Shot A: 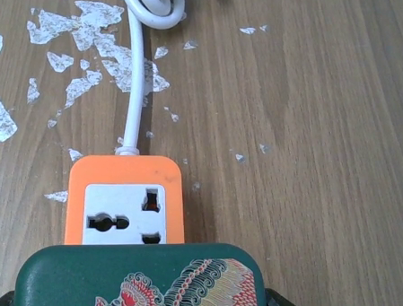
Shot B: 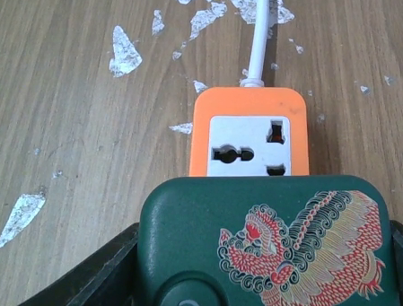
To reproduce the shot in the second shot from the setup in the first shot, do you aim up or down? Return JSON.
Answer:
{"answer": "down"}
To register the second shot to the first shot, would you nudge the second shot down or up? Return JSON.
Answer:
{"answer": "down"}
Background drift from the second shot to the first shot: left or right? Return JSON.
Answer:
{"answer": "left"}
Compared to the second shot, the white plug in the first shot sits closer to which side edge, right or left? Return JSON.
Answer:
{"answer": "left"}
